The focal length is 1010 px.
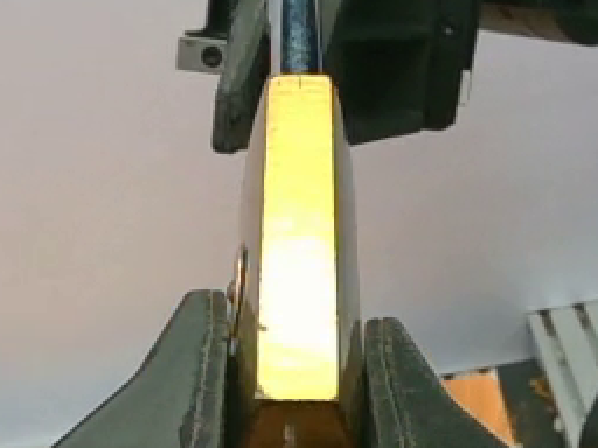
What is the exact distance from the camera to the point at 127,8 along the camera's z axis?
754 mm

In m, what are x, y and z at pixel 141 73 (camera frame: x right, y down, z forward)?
(-0.121, -0.116, 0.777)

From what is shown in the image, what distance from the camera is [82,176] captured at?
2.681ft

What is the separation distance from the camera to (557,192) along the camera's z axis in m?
0.814

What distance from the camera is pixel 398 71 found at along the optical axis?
249 mm

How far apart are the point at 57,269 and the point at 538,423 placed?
1.352 feet

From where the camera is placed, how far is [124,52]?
0.770 metres

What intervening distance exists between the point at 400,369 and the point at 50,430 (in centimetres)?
87.7

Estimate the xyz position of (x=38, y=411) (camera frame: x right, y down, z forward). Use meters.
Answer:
(-0.237, 0.171, 0.926)

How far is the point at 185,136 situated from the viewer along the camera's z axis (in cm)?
80.0

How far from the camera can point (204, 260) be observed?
2.791 ft

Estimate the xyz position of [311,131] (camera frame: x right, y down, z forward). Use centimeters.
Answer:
(0.2, -1.2, 12.7)

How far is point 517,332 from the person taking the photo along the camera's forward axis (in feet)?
2.879

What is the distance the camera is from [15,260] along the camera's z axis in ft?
2.800
